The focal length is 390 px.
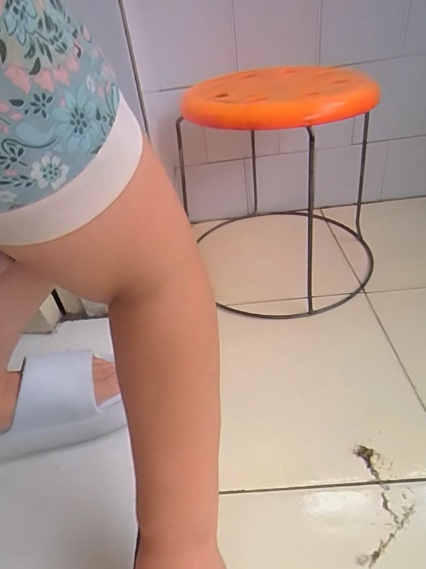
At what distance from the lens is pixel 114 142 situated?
18.9 centimetres

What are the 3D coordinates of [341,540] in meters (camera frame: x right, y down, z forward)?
(0.122, 0.243, 0.366)

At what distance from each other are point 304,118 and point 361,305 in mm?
306

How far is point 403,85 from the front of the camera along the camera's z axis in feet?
2.560

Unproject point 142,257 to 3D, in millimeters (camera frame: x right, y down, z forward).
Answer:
(-39, -15, 213)

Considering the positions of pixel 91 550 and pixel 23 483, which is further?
pixel 23 483

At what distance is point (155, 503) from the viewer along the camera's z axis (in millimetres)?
271

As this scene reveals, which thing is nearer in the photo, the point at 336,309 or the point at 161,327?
the point at 161,327

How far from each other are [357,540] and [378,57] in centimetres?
73.3

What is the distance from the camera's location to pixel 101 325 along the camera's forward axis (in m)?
0.649

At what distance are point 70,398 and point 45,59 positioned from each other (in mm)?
379

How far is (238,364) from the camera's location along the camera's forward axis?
544 mm

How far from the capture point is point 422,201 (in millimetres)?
840

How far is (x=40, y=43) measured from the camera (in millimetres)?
152

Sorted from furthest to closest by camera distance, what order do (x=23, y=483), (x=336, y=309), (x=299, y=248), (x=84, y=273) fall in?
(x=299, y=248) > (x=336, y=309) > (x=23, y=483) > (x=84, y=273)

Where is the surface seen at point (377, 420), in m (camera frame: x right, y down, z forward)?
(0.194, 0.161, 0.455)

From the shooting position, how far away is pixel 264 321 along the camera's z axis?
60.8cm

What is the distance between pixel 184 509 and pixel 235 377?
26.3 cm

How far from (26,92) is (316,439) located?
43.7cm

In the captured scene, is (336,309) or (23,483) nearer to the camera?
(23,483)

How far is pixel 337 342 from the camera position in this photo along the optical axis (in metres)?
0.554

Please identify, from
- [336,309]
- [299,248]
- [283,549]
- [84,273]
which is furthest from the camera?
[299,248]

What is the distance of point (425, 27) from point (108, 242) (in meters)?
0.685
